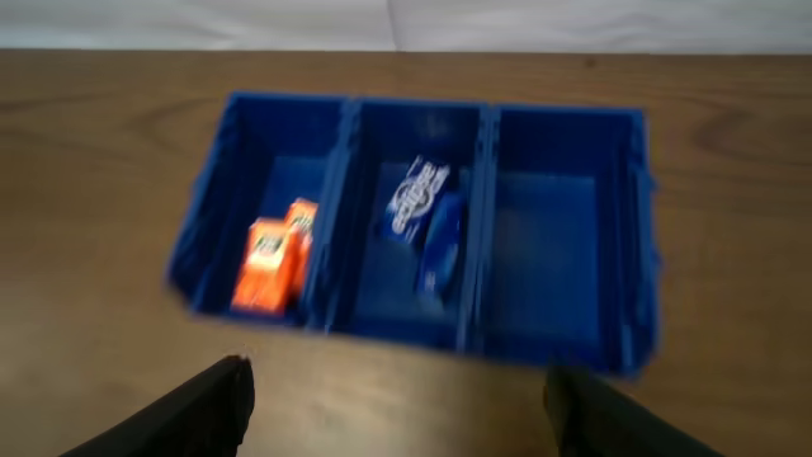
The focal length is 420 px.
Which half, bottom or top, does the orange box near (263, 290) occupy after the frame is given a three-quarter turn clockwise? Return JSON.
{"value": "bottom"}
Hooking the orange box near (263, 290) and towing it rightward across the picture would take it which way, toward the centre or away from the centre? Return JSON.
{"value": "toward the centre"}
